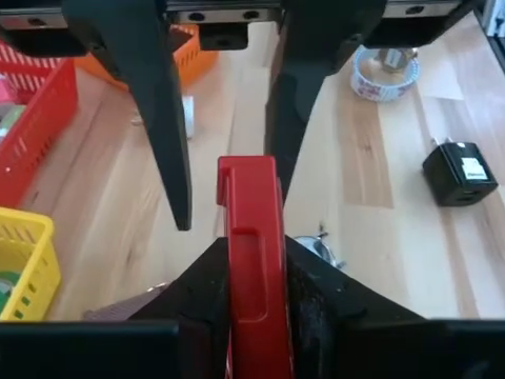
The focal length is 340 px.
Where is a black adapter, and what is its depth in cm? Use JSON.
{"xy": [456, 168], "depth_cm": 24.2}
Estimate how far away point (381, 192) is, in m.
0.266
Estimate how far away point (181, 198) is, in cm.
11.6
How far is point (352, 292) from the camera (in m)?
0.069
